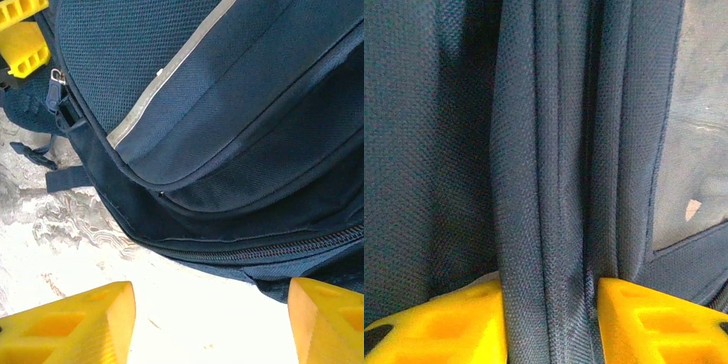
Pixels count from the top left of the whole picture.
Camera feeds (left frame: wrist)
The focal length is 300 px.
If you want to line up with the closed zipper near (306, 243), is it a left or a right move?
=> Right.
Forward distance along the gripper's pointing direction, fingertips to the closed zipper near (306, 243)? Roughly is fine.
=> Roughly 3 centimetres.
